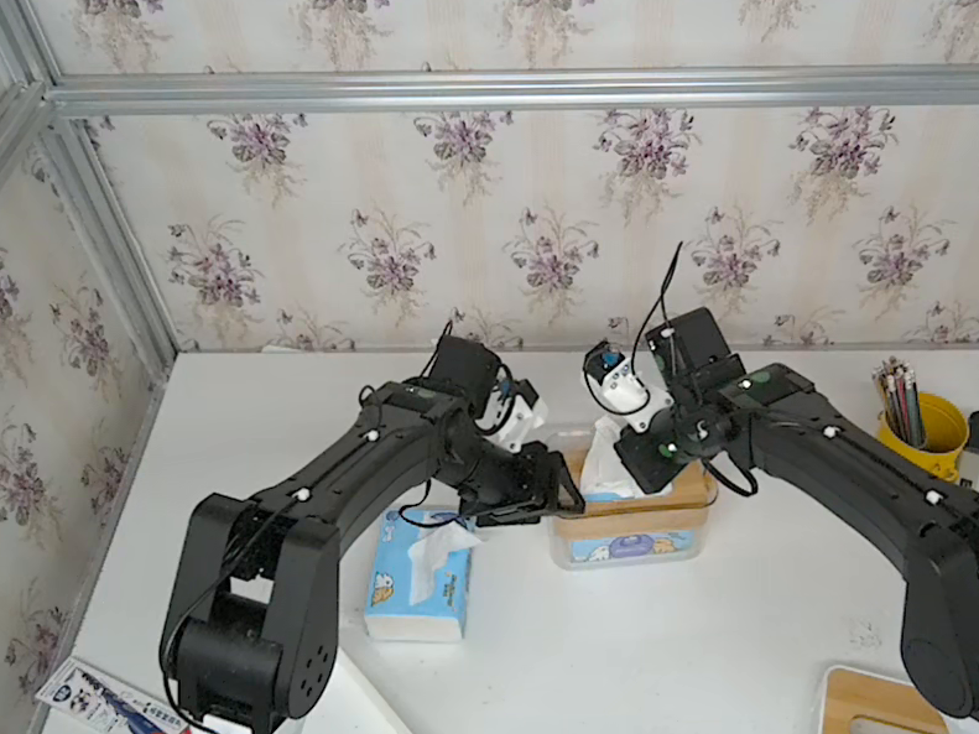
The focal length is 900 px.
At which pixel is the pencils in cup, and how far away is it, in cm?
(896, 386), 97.0 cm
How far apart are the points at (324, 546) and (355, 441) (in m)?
0.136
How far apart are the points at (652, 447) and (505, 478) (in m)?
0.144
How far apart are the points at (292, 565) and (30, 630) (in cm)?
59.6
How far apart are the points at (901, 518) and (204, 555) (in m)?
0.444
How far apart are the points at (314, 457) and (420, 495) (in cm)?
13.3
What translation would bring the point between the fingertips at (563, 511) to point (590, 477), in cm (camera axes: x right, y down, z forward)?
3.0, -3.5, 2.9
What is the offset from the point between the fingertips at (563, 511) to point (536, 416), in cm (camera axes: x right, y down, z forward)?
-2.8, -10.1, -2.1
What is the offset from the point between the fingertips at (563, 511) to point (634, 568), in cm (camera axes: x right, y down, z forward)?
7.8, 6.7, 4.5
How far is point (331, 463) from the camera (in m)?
0.629
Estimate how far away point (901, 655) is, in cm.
61.2
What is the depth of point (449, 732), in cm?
90.3
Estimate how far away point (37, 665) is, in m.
0.972
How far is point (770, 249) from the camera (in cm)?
116.5
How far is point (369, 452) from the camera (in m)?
0.657
